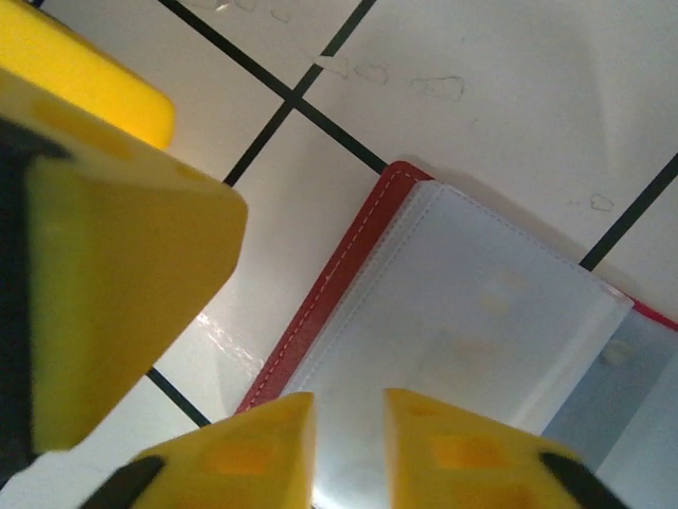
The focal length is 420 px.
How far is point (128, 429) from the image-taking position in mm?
141

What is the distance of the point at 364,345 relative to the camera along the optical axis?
0.116 meters

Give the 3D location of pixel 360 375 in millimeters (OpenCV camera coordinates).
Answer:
(6, 32, 116)

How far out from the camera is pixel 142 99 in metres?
0.113

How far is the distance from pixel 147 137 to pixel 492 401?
0.390 ft

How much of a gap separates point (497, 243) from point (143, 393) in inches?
4.81

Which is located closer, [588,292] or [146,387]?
[588,292]

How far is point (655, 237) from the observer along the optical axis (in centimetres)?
11.4

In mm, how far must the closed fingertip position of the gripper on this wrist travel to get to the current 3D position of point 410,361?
27

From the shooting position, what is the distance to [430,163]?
0.124 meters

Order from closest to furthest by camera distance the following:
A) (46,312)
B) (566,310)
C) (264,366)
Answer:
(46,312) → (566,310) → (264,366)

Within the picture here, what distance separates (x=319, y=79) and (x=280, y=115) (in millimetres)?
17

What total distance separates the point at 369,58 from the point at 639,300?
0.343 ft

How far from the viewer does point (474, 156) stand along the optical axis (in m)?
0.122

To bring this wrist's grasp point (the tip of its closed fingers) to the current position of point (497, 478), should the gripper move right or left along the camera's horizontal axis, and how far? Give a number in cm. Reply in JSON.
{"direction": "right", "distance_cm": 2.0}

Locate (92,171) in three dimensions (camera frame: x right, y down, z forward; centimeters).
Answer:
(-2.3, -0.8, 3.8)

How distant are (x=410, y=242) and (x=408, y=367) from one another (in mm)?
34

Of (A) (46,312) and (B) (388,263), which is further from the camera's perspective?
(B) (388,263)

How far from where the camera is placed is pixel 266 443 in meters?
0.070

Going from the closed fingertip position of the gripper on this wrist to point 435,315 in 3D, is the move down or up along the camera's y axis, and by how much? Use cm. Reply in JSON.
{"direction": "up", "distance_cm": 1.9}

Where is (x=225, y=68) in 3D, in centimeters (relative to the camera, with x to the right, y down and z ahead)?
(-3.7, -6.2, 13.6)

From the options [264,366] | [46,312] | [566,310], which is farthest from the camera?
[264,366]

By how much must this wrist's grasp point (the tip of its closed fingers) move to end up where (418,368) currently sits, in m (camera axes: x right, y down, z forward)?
(0.020, -0.005, 0.020)

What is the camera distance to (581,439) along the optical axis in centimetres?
11.5

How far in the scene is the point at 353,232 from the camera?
127 mm

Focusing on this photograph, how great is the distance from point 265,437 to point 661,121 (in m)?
0.129

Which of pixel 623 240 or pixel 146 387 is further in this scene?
pixel 146 387
